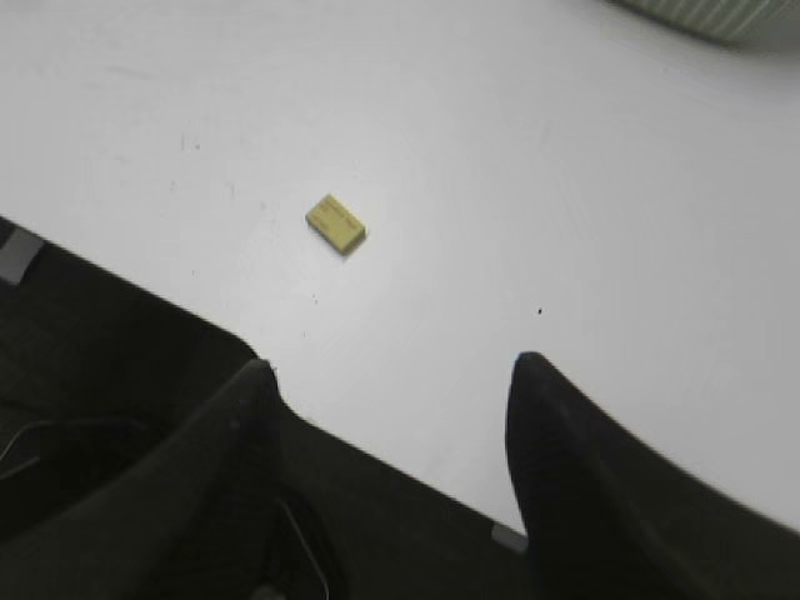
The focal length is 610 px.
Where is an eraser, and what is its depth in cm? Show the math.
Pixel: (335, 224)
Edges: (315, 205), (358, 246)
Size in pixels = sqrt((358 - 315)^2 + (246 - 205)^2) = 59 px
Real size: about 3.6 cm
Distance from the camera = focal length * real size / size in pixels = 610 * 3.6 / 59 = 37.2 cm
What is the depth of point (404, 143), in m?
0.40
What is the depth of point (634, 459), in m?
0.08
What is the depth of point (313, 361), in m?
0.35
